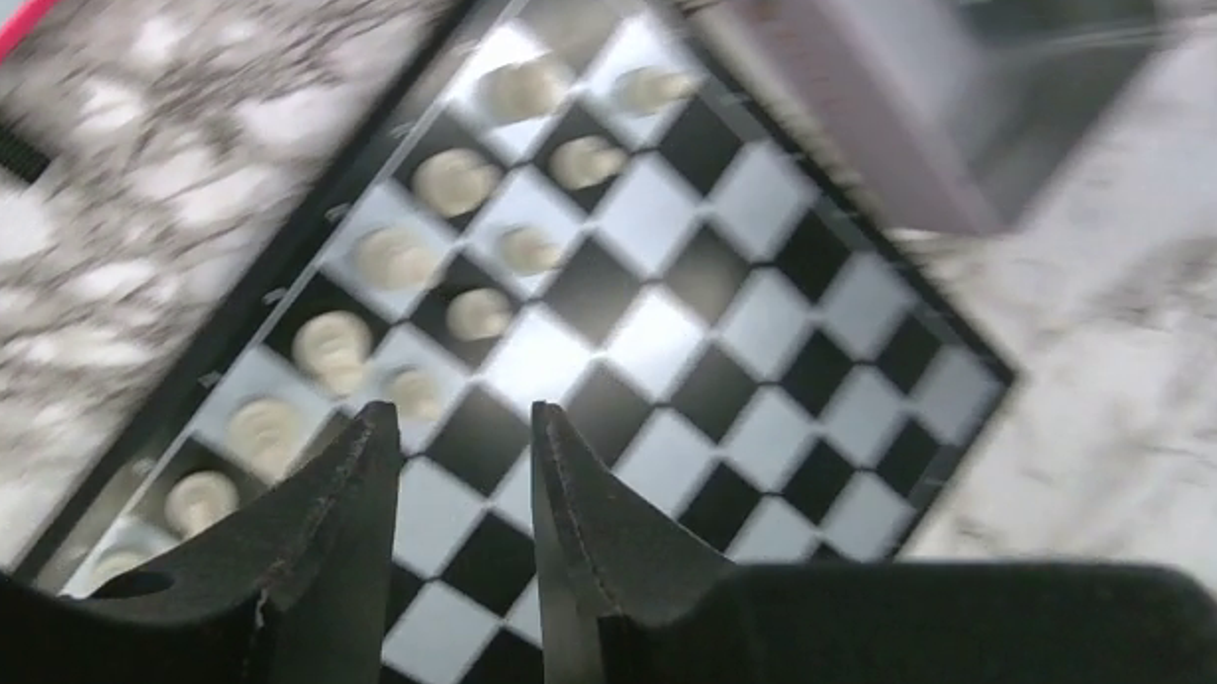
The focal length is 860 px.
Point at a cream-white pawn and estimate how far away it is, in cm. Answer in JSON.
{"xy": [452, 182], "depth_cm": 26.3}
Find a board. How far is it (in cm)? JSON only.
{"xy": [778, 386], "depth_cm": 32.3}
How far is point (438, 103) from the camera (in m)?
0.263
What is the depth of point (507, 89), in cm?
26.8
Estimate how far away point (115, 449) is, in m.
0.250
